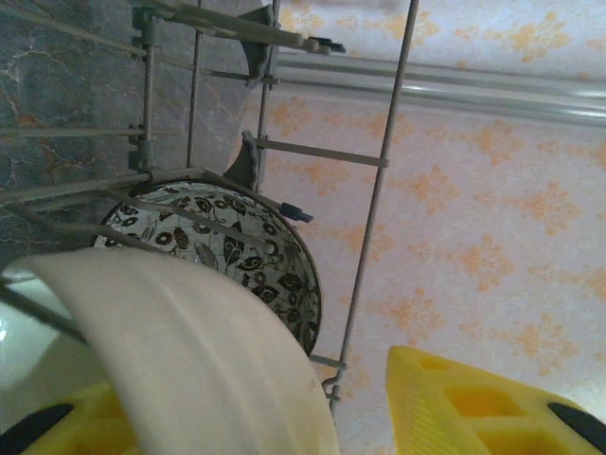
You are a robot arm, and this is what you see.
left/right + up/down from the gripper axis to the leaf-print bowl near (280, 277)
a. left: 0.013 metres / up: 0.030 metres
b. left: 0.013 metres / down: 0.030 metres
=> b
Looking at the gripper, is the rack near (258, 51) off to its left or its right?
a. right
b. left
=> b
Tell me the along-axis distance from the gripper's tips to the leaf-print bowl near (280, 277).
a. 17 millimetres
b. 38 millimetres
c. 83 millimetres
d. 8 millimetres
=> c
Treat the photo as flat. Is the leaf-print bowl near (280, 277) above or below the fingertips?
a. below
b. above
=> b
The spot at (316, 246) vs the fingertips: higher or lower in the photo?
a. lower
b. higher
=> b
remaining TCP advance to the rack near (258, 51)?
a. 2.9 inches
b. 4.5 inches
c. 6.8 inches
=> c
